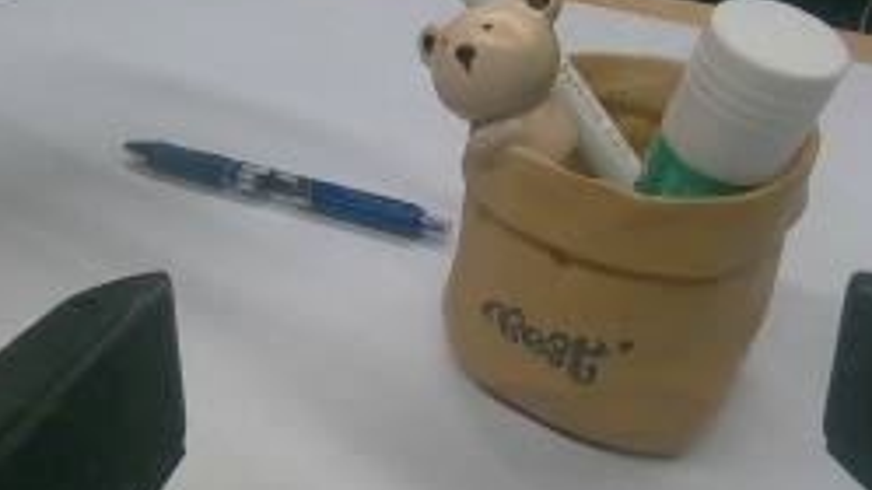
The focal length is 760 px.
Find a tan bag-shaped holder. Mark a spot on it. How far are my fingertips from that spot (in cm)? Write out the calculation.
Where the fingertips would meet: at (485, 303), depth: about 11.2 cm
Tan bag-shaped holder: at (611, 281), depth: about 16.0 cm
Ahead = object depth - fingertip depth = 16.0 - 11.2 = 4.8 cm
Right of the fingertips: about 3.0 cm
Down from the fingertips: about -0.2 cm
Straight-line distance = sqrt(ahead^2 + right^2 + down^2) = sqrt(4.8^2 + 3.0^2 + (-0.2)^2) = 5.7 cm
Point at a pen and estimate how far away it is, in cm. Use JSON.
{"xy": [337, 201], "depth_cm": 27.7}
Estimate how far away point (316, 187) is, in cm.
28.2
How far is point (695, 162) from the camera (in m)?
0.16
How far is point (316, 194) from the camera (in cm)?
28.0
